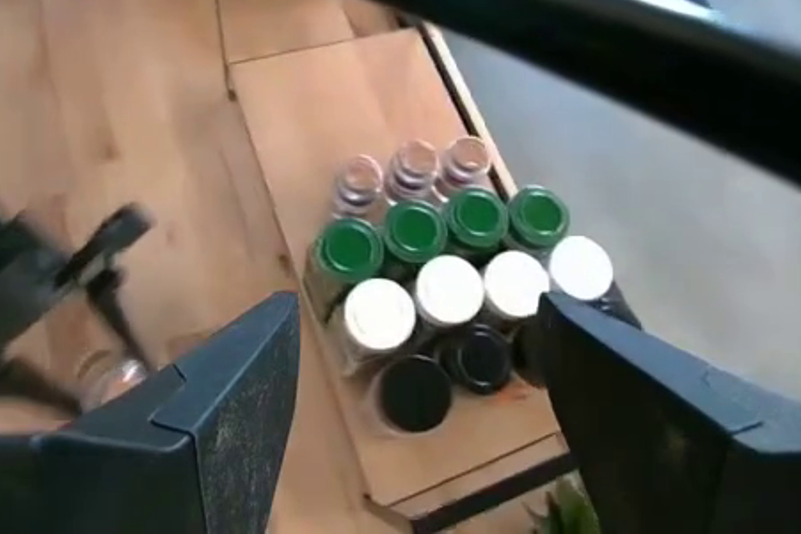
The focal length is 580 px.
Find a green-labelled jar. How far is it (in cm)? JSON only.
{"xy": [537, 208], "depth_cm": 40.5}
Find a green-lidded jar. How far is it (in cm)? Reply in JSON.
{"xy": [414, 222], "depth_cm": 38.4}
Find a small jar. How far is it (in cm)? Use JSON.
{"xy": [375, 318], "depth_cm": 35.4}
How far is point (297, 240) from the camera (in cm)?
48.2
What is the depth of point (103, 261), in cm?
35.8
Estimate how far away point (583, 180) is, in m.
1.563
